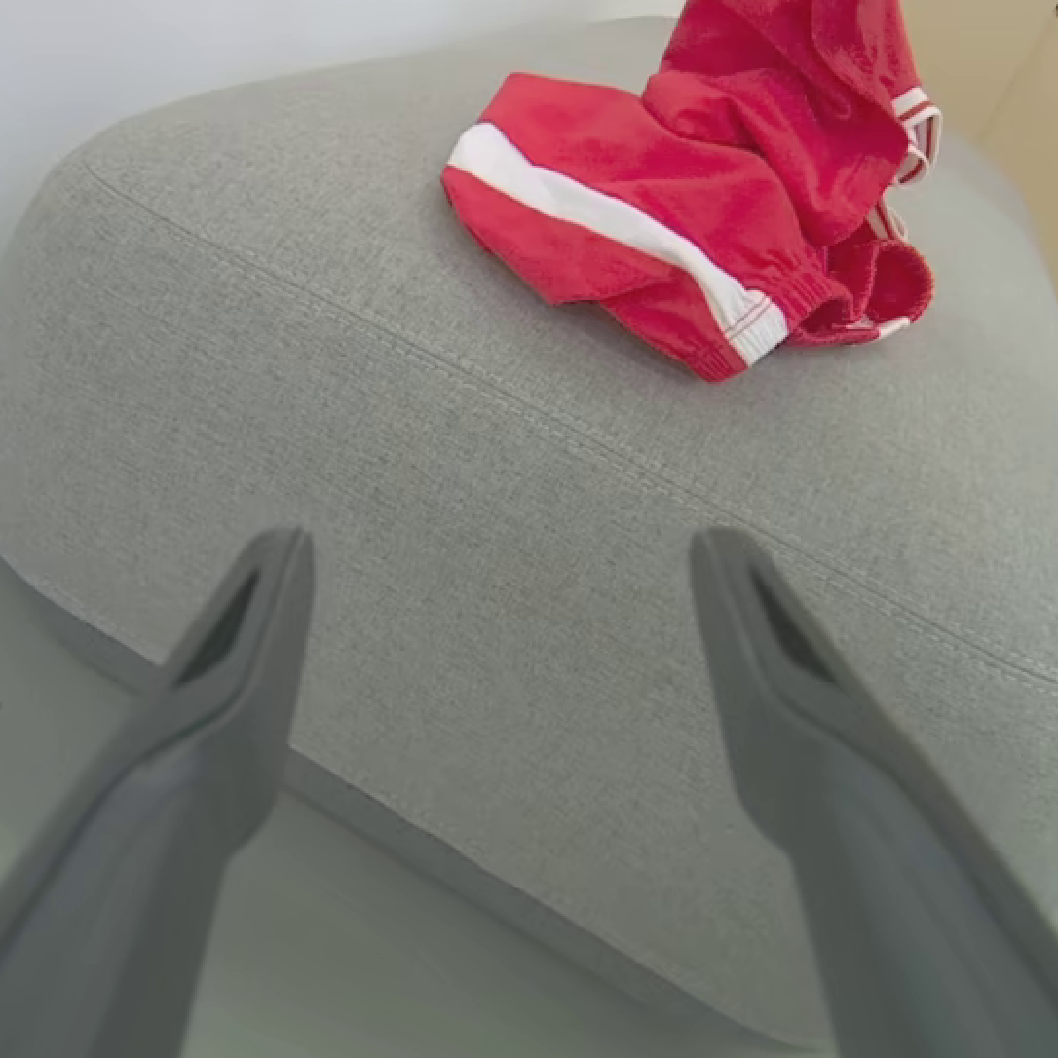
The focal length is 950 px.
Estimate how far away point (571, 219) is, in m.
0.372
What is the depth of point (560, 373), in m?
0.368
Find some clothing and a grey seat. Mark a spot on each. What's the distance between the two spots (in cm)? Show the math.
Clothing: pixel (682, 201), depth ≈ 36.9 cm
Grey seat: pixel (265, 357), depth ≈ 37.8 cm
Difference across the image ≈ 17.5 cm
Depth difference = 37.8 - 36.9 = 0.9 cm
Straight-line distance = sqrt(difference across the image^2 + depth difference^2) = sqrt(17.5^2 + 0.9^2) = 17.5 cm
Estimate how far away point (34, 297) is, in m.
0.407
